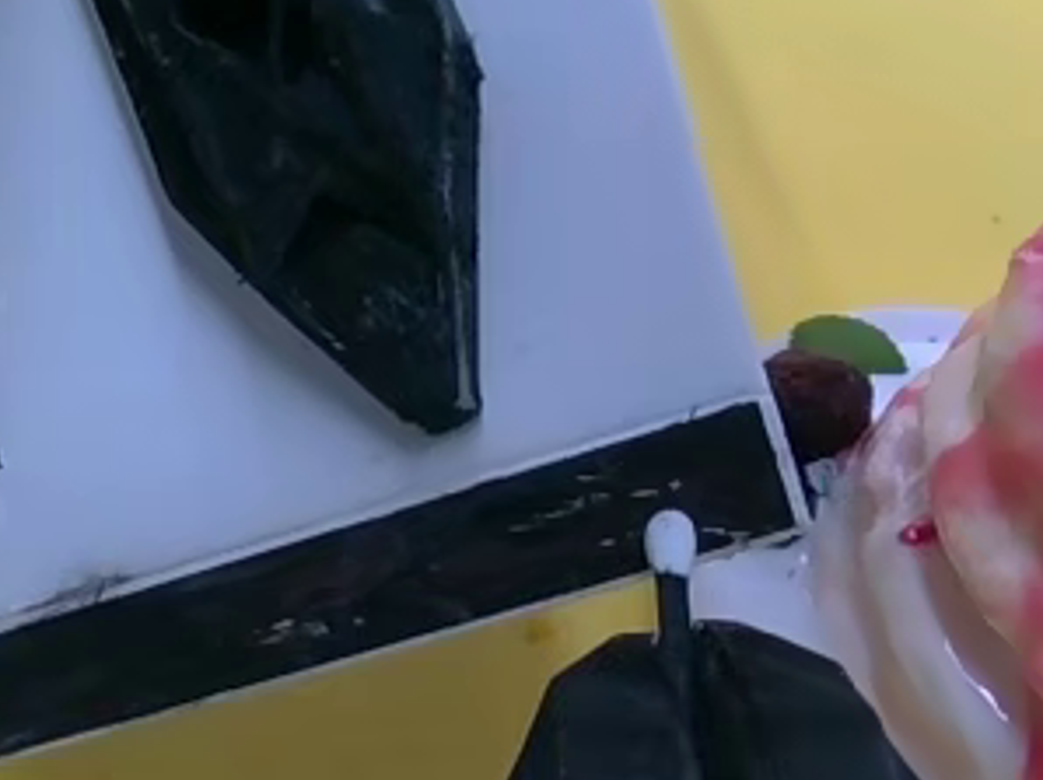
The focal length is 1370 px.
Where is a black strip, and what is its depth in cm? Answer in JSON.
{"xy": [547, 533], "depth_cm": 11.3}
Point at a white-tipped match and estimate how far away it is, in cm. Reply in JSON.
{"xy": [673, 543], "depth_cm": 10.7}
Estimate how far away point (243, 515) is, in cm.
11.7
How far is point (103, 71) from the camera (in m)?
0.127
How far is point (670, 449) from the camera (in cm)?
11.1
